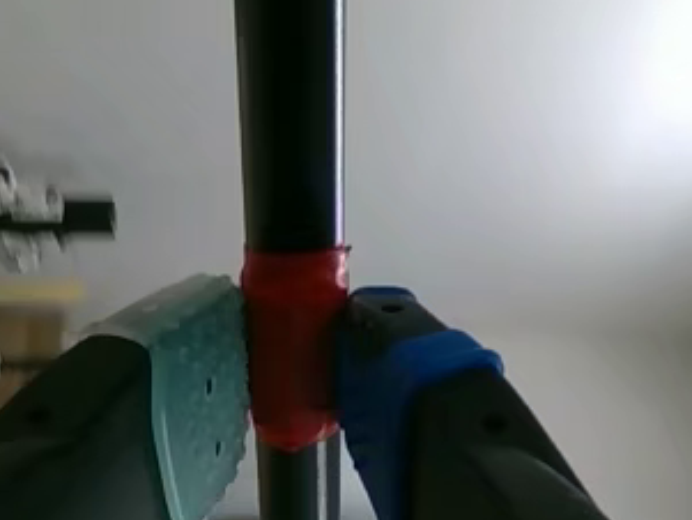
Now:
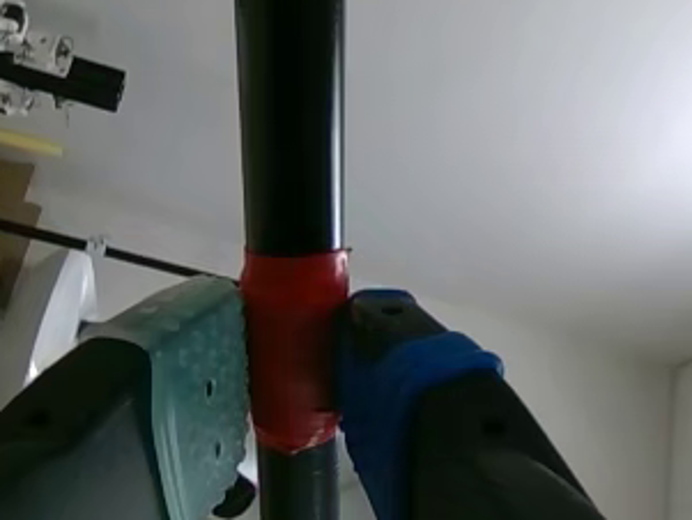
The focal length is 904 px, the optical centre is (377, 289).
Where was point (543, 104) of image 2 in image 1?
[499, 117]
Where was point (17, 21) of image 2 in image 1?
[5, 182]
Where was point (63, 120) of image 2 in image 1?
[71, 262]
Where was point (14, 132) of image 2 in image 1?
[37, 287]
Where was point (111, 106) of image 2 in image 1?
[109, 233]
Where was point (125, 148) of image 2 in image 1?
[138, 272]
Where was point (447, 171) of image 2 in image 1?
[435, 207]
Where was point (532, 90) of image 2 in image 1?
[483, 107]
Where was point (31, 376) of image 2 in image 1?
hidden
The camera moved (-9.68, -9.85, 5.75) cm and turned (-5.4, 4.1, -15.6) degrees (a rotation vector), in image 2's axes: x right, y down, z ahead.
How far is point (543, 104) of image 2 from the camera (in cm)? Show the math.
In image 1: (499, 117)
Lens distortion: small
Corrected for the turn = (499, 117) rotated by (5.4, -4.1, 15.6) degrees = (490, 61)
Shift in x = 490 − 543 = -53 px
Pixels from centre = 490 − 377 = 113 px
Depth = (focal length × move right − pixels from centre × move ahead) / shift = (904 × (-9.68) − 113 × 5.75) / (-53) = (-8750.72 − 649.75) / (-53) = -9400.47 / (-53) = 177.4 cm
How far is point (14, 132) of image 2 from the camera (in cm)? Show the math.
In image 1: (37, 287)
Lens distortion: small
Corrected for the turn = (37, 287) rotated by (5.4, -4.1, 15.6) degrees = (-16, 97)
Shift in y = 97 − 132 = -35 px
Pixels from centre = 97 − 289 = -192 px
Depth = (focal length × move down − pixels from centre × move ahead) / shift = (904 × (-9.85) − (-192) × 5.75) / (-35) = (-8904.4 − (-1104)) / (-35) = -7800.4 / (-35) = 222.9 cm
